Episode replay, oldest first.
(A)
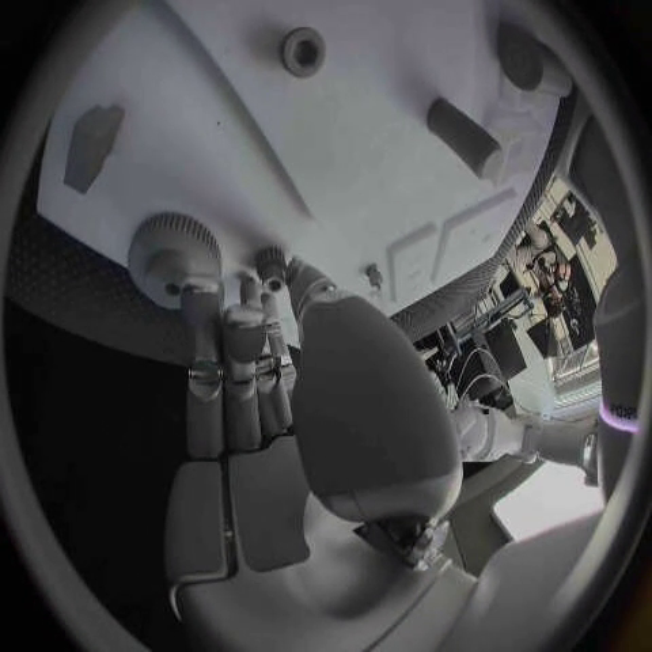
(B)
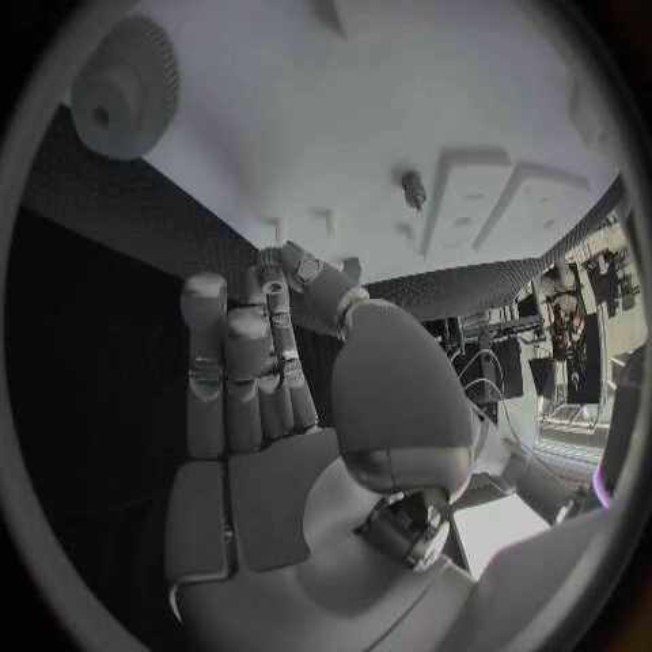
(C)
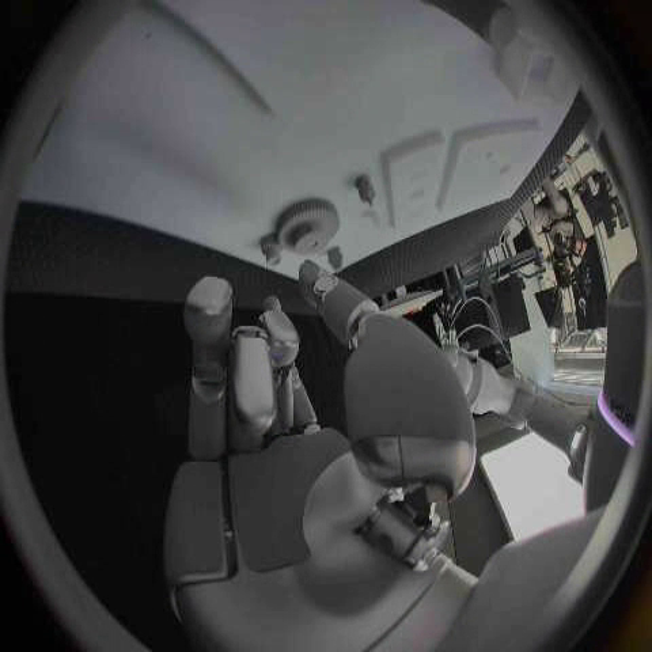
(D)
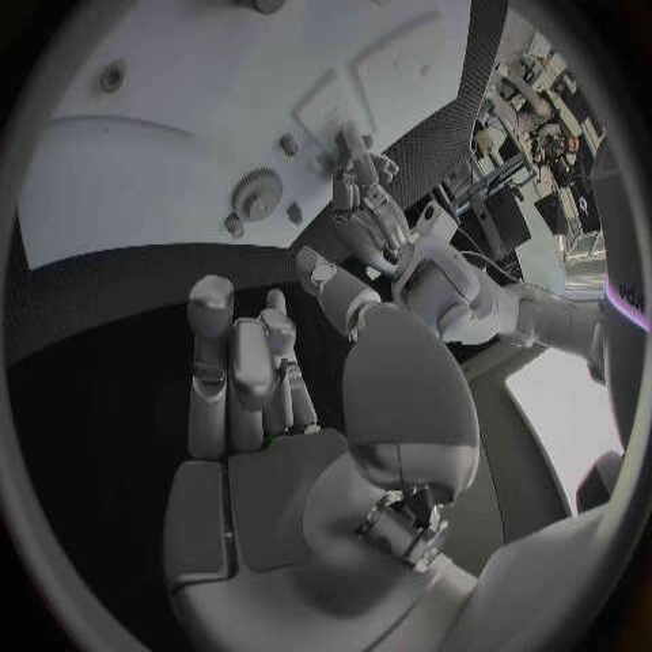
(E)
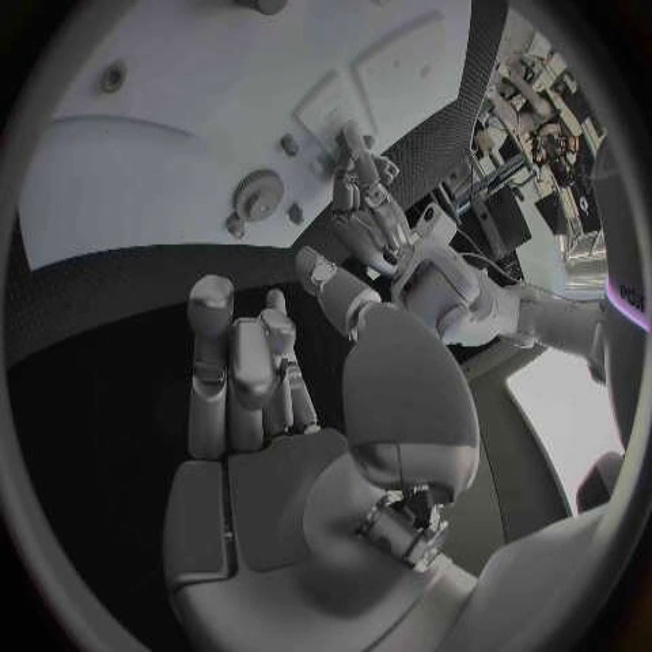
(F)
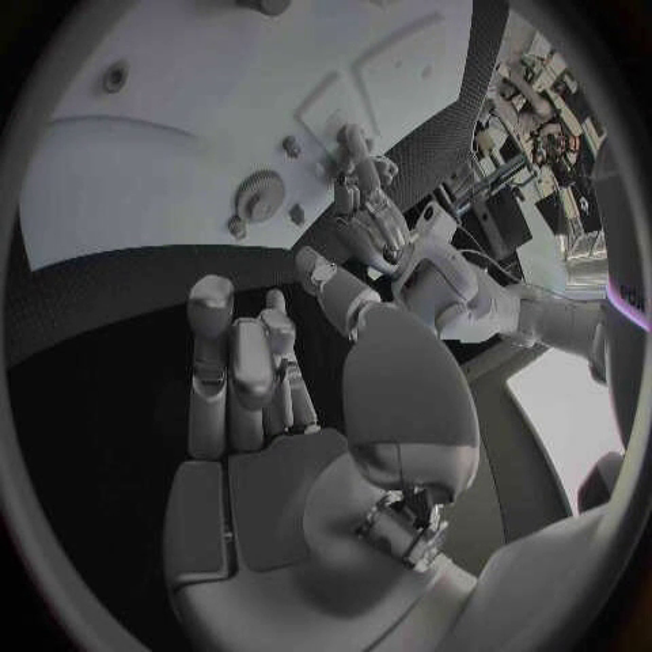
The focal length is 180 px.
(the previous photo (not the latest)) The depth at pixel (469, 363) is two thousand one hundred fifteen millimetres.
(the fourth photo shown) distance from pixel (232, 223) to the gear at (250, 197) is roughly thirty-seven millimetres
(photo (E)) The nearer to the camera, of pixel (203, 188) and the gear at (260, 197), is pixel (203, 188).
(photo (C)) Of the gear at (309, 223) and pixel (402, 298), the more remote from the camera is pixel (402, 298).
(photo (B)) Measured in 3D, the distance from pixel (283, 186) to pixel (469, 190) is one hundred thirty-one millimetres.
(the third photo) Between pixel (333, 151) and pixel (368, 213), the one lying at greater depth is pixel (368, 213).
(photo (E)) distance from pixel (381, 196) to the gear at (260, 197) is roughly one hundred twenty-eight millimetres
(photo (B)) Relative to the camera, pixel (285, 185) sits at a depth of one hundred six millimetres.
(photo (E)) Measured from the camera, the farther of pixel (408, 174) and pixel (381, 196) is pixel (408, 174).
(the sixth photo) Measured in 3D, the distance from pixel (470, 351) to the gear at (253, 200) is three thousand ninety-eight millimetres.
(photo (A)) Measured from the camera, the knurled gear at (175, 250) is seventy-six millimetres away.
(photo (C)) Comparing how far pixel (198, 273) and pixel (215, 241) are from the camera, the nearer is pixel (215, 241).
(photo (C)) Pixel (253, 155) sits eighty-nine millimetres from the camera.
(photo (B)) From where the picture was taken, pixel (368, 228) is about one hundred fifty-three millimetres away.
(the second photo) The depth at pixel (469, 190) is ninety-one millimetres.
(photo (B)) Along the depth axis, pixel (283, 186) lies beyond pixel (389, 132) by thirty-three millimetres.
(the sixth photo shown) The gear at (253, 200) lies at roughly one hundred seventy-two millimetres from the camera.
